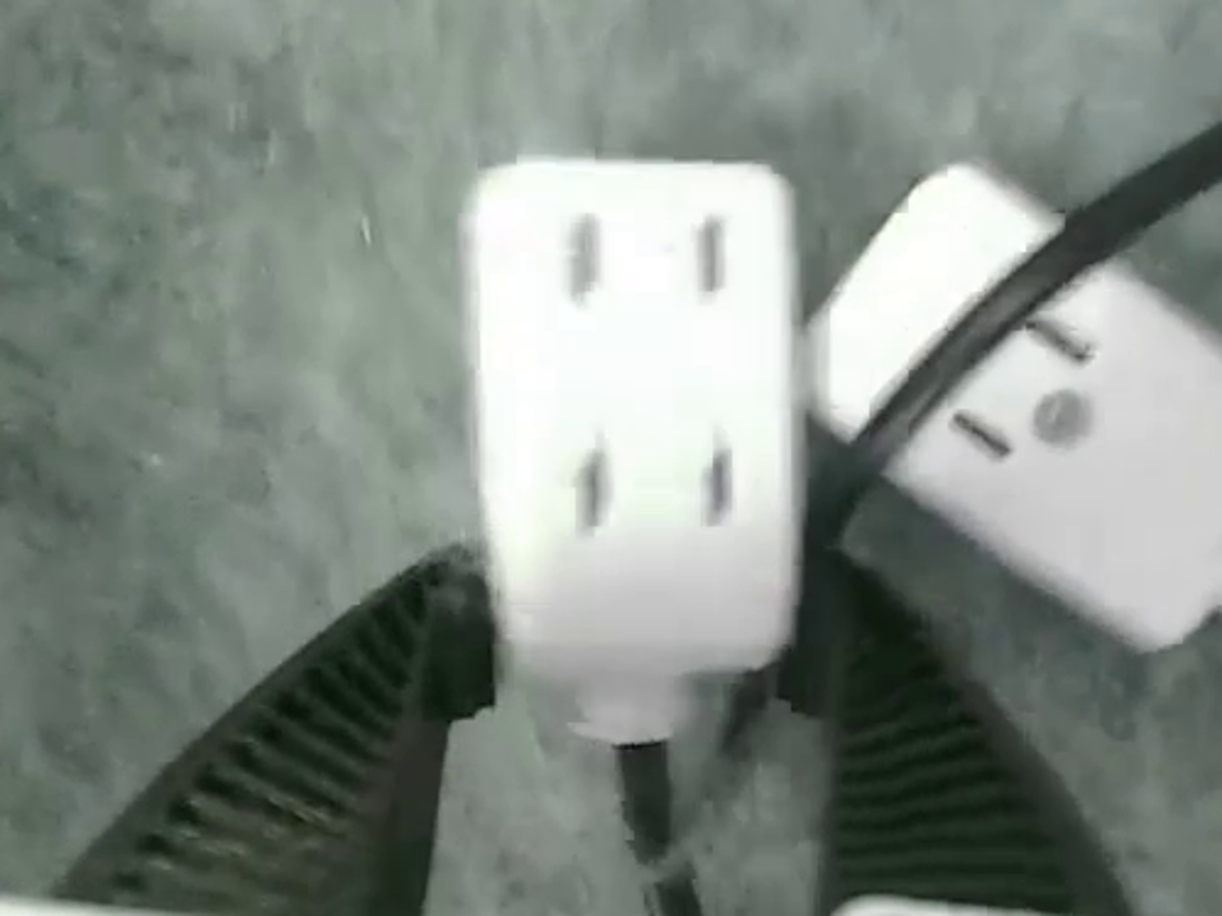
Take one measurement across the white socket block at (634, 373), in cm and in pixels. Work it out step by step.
Real size ≈ 5.3 cm
Edges: (623, 160), (650, 680)
Size in the image = √((650 - 623)² + (680 - 160)²) = 521 px
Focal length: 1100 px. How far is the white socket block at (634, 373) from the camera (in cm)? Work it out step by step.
Distance = focal length × real size / size in the image = 1100 × 5.3 / 521 = 11.2 cm
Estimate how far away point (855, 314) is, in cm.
11.0
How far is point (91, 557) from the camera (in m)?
0.144
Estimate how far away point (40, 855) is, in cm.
14.8
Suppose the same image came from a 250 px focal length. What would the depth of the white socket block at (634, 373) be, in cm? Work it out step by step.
Distance = focal length × real size / size in the image = 250 × 5.3 / 521 = 2.5 cm
